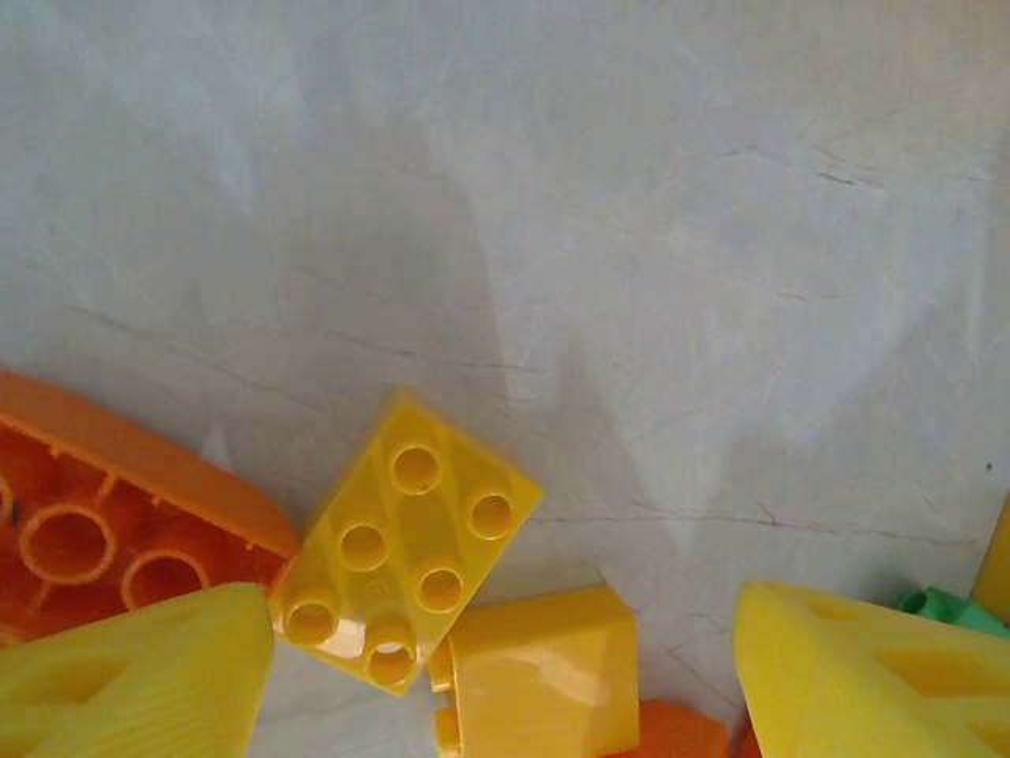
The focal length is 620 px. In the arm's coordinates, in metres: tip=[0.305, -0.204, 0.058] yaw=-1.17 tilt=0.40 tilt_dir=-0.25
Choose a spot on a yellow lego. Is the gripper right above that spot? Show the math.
Yellow lego: pixel (407, 532)
Where the gripper would land: (472, 560)
Gap right in the picture ~ -0.012 m
Gap up in the picture ~ 0.006 m
Picture right, in the arm's axes = (cos(yaw), sin(yaw)) = (cos(-1.17), sin(-1.17)) = (0.390, -0.921)
Picture up, in the arm's axes = (-sin(yaw), cos(yaw)) = (0.921, 0.390)
Move = gap right * picture right + gap up * picture up = -0.012 * (0.390, -0.921) + 0.006 * (0.921, 0.390) = (0.001, 0.013) m
New position = tip + move = (0.305, -0.204) + (0.001, 0.013) = (0.306, -0.191) m
Length of the move = sqrt(0.001**2 + 0.013**2) = 0.013 m
Lined up (within 0.02 m)? 0.013 < 0.02, so yes
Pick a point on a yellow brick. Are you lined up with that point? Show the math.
Yellow brick: pixel (538, 671)
Where the gripper would land: (472, 560)
Gap right in the picture ~ 0.013 m
Gap up in the picture ~ -0.027 m
Picture right, in the arm's axes = (cos(yaw), sin(yaw)) = (cos(-1.17), sin(-1.17)) = (0.390, -0.921)
Picture up, in the arm's axes = (-sin(yaw), cos(yaw)) = (0.921, 0.390)
Move = gap right * picture right + gap up * picture up = 0.013 * (0.390, -0.921) + (-0.027) * (0.921, 0.390) = (-0.020, -0.023) m
New position = tip + move = (0.305, -0.204) + (-0.020, -0.023) = (0.285, -0.227) m
Length of the move = sqrt((-0.020)**2 + (-0.023)**2) = 0.030 m
Lined up (within 0.02 m)? 0.030 >= 0.02, so no
